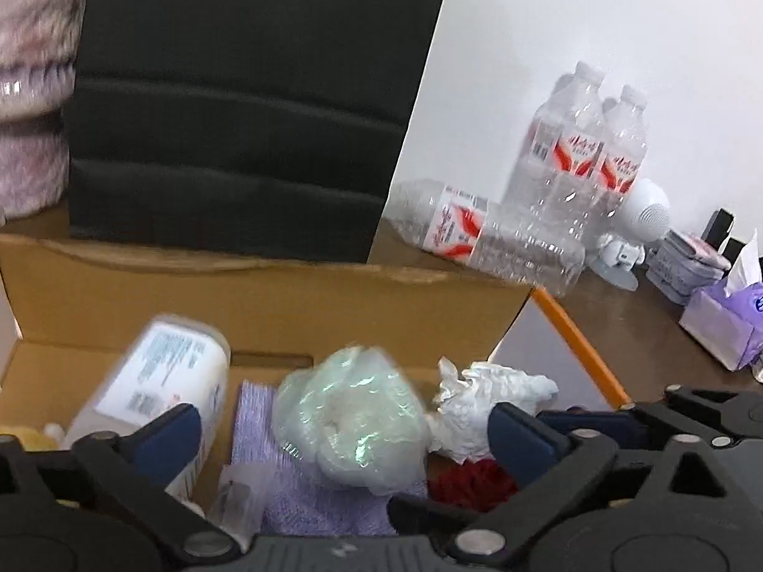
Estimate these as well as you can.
(1) Could you check if the purple cloth at (302, 507) is to the left or right of the cardboard box at (28, 327) in this image?
Solution: right
(2) From the camera's view, compared with the iridescent plastic bag at (350, 416), is the cardboard box at (28, 327) right or left?
Solution: left
(3) In the image, to move the cardboard box at (28, 327) to the iridescent plastic bag at (350, 416), is the direction down or up?
Solution: down
(4) Is a gripper opening of 10 cm too small to fit around the iridescent plastic bag at (350, 416)? Answer yes or no.
Solution: no
(5) The purple cloth at (302, 507) stays where it is. Does the iridescent plastic bag at (350, 416) need to move up or down in the image to get there?
Solution: down
